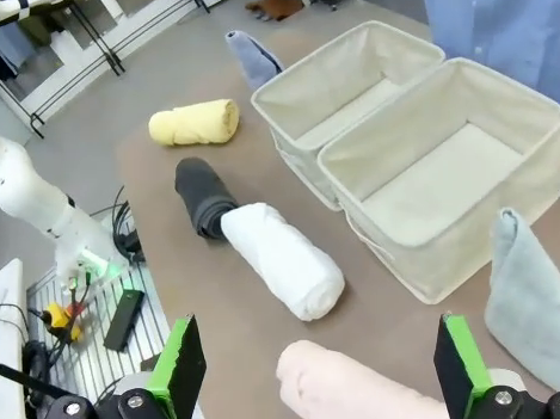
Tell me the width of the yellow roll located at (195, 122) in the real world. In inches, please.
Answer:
To grasp the yellow roll located at (195, 122), the gripper must open about 3.4 inches.
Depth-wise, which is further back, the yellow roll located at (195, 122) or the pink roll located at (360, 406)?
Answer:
Out of the yellow roll located at (195, 122) and the pink roll located at (360, 406), the one further from the camera is the yellow roll.
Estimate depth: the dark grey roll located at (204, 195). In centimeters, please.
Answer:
The dark grey roll located at (204, 195) lies at roughly 71.8 centimeters from the camera.
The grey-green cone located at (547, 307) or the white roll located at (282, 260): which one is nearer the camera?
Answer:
The nearer to the camera, of the grey-green cone located at (547, 307) and the white roll located at (282, 260), is the grey-green cone.
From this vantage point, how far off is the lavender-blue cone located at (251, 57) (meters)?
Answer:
The lavender-blue cone located at (251, 57) lies at roughly 0.868 meters from the camera.
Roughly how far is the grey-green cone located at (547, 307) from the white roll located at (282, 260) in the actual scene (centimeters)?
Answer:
The straight-line distance between the grey-green cone located at (547, 307) and the white roll located at (282, 260) is 33.9 centimeters.
